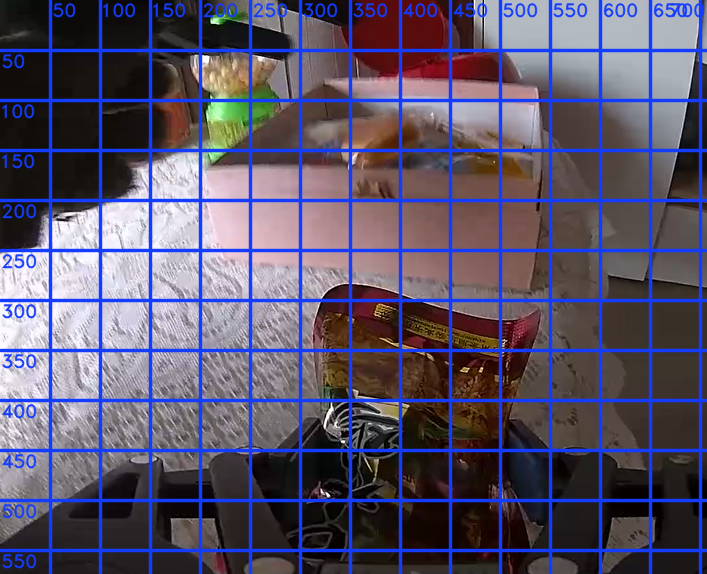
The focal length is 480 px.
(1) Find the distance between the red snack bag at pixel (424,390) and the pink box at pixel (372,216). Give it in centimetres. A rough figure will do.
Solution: Approx. 15 centimeters.
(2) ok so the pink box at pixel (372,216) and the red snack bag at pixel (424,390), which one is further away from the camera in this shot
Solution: The pink box.
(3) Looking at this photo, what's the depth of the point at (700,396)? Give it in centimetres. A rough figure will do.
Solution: Approx. 76 centimeters.
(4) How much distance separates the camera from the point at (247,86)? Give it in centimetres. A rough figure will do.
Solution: Approx. 42 centimeters.
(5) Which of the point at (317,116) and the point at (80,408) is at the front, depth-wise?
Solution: The point at (80,408).
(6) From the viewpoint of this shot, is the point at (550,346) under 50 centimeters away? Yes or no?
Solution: Yes.
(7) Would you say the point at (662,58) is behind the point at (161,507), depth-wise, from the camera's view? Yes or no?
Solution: Yes.
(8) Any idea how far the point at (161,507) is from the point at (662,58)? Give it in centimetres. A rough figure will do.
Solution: Approx. 100 centimeters.
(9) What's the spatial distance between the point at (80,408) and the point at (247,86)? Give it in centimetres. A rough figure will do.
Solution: Approx. 32 centimeters.
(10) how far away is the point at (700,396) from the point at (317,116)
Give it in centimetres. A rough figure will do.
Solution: Approx. 88 centimeters.
